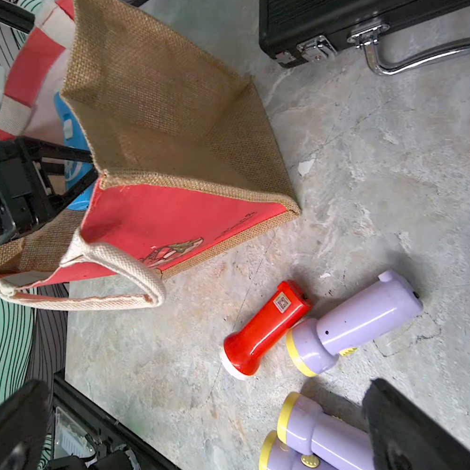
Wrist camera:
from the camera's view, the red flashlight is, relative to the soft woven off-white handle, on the right.
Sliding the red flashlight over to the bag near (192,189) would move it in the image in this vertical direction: up.
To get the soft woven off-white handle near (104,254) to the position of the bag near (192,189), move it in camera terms 2.5 in to the right, 1.8 in up and 0.9 in forward.
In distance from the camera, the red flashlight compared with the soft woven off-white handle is farther.
